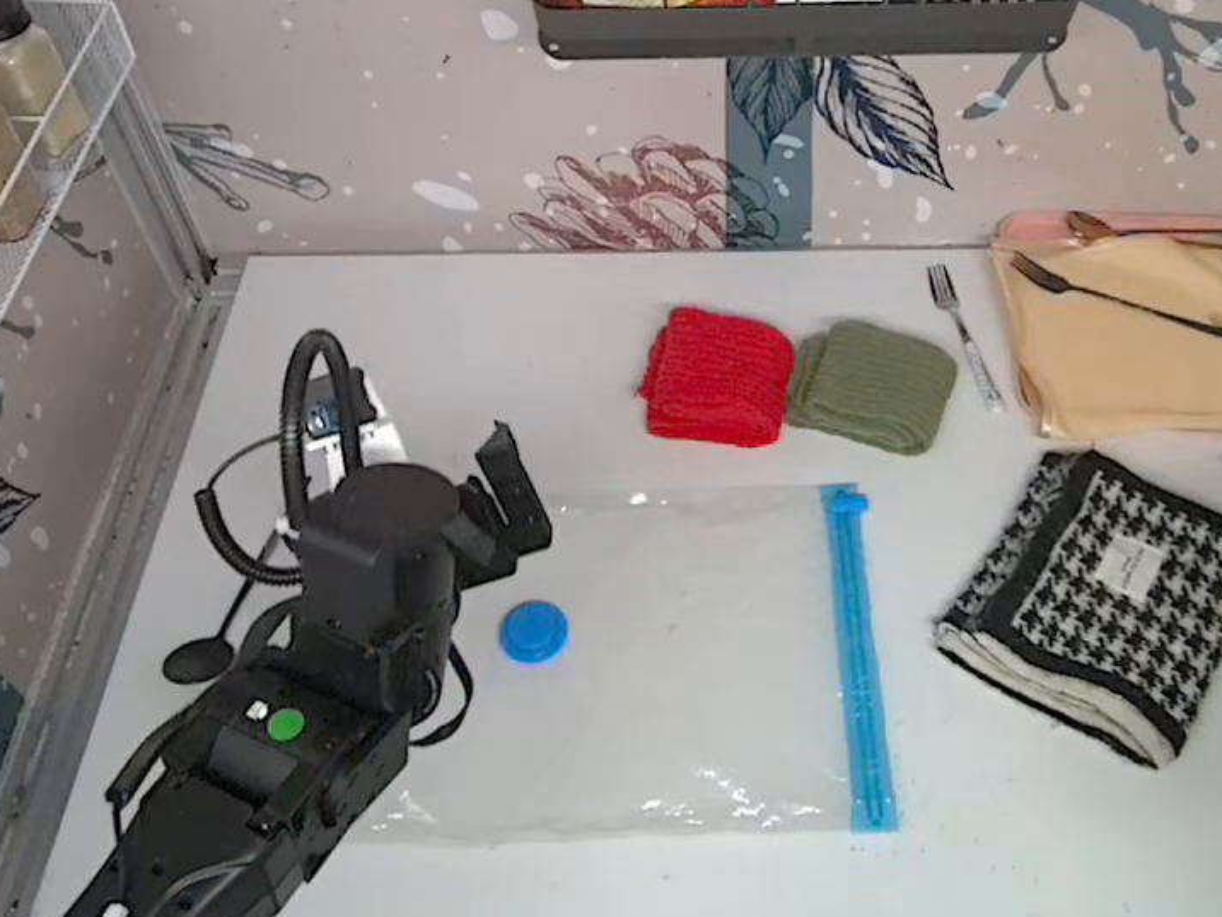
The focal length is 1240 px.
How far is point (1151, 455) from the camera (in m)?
1.085
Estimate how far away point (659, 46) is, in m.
0.921
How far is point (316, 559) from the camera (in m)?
0.549
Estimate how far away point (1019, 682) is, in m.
0.920
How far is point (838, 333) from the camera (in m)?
1.127
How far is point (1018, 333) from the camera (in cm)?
115.7
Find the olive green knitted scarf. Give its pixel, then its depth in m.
(888, 388), 1.078 m
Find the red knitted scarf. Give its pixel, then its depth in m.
(719, 379), 1.086 m
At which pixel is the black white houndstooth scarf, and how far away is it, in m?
(1093, 610), 0.944 m
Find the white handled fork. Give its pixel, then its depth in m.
(942, 286), 1.212 m
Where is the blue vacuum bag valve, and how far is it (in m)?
(533, 630), 0.967 m
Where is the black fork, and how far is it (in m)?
(1048, 280), 1.203 m
